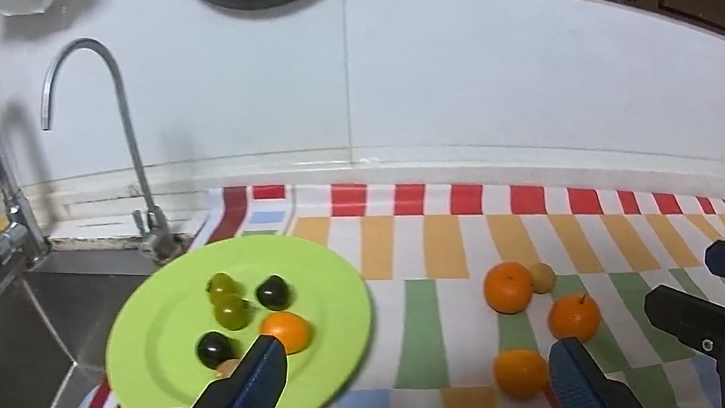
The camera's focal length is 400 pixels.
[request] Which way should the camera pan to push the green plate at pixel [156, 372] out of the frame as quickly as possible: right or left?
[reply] right
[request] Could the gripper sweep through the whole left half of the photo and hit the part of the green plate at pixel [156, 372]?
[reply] yes
